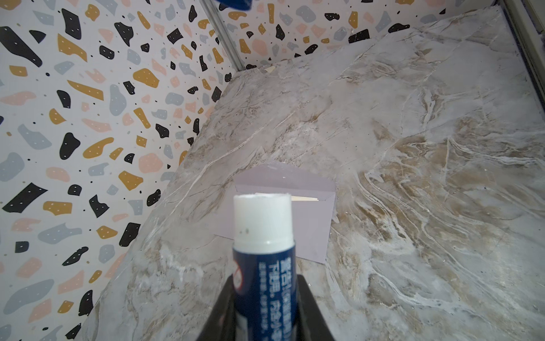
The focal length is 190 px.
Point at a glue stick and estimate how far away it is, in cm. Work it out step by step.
Pixel: (264, 246)
Endpoints: (236, 268), (295, 266)
Span in pixels = sqrt((295 - 236)^2 + (268 - 266)^2) = 59 px
Actual span ≈ 2.1 cm
Depth = focal length * actual span / span in pixels = 190 * 2.1 / 59 = 6.8 cm
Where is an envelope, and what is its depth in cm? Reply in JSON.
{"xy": [315, 218], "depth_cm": 31.6}
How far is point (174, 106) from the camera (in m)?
0.565
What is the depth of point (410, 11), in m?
0.496
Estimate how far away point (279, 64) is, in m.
0.633
